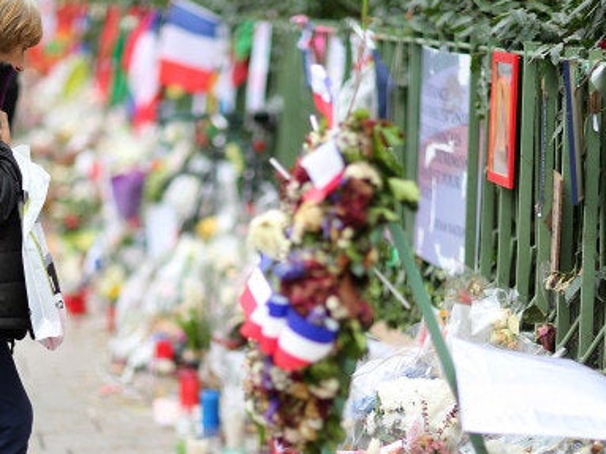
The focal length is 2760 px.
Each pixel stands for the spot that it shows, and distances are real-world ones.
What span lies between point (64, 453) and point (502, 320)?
339 cm

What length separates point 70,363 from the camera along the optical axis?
45.9ft

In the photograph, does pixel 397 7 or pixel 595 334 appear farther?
pixel 397 7

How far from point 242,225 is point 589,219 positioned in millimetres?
5860

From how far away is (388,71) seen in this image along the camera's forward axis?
1121 cm

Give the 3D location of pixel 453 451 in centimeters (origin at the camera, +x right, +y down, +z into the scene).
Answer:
(40, 60, 733)

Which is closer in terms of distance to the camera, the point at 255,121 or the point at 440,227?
the point at 440,227

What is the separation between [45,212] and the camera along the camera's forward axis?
1917 cm

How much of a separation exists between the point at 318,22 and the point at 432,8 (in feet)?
9.54

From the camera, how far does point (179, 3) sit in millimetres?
15616

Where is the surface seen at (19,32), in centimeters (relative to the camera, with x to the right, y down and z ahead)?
(-80, -55, 775)

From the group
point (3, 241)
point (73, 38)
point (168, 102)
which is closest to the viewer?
point (3, 241)

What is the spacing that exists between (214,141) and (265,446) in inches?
160

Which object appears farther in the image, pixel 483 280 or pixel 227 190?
pixel 227 190

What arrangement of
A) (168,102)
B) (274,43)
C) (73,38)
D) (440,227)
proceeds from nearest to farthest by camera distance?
(440,227) < (274,43) < (168,102) < (73,38)

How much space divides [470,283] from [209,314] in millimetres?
4513

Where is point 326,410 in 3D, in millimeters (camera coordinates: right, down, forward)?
(53, 413, 6224)

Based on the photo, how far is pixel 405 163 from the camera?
36.5 ft

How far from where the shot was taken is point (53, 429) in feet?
38.2

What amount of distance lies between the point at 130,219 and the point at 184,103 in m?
2.33

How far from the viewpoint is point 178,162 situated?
14999 millimetres

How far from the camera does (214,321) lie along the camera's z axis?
12.6m

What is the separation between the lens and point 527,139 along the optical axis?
852cm
